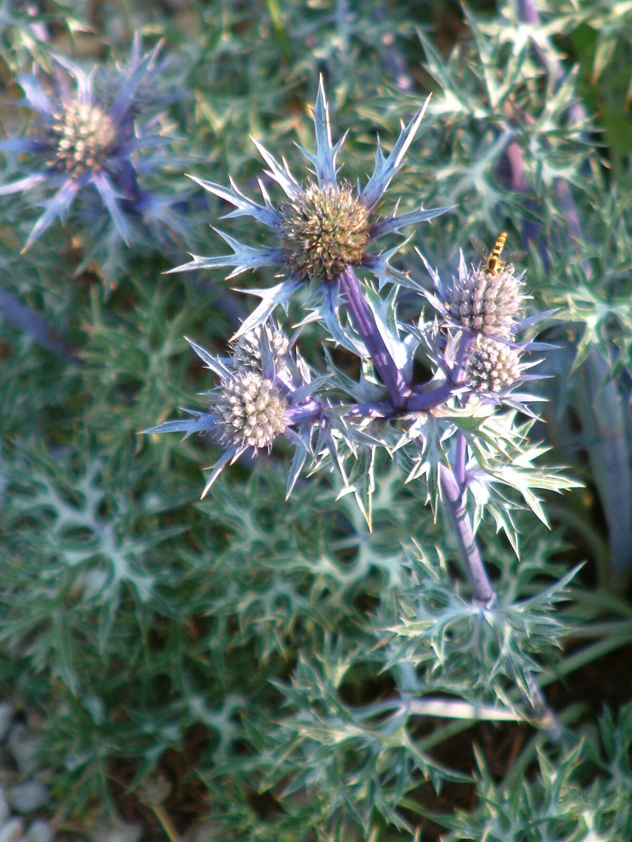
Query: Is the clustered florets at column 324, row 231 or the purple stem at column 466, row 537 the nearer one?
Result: It's the clustered florets.
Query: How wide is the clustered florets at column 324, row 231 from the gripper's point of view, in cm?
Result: Approximately 1.9 cm.
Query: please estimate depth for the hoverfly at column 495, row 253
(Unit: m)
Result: Its depth is about 0.228 m.
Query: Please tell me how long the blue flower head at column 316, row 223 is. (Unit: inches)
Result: Maybe 2.1 in.
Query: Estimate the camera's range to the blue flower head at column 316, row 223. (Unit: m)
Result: Maybe 0.209 m.
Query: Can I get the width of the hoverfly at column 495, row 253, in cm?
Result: My estimate is 1.1 cm.
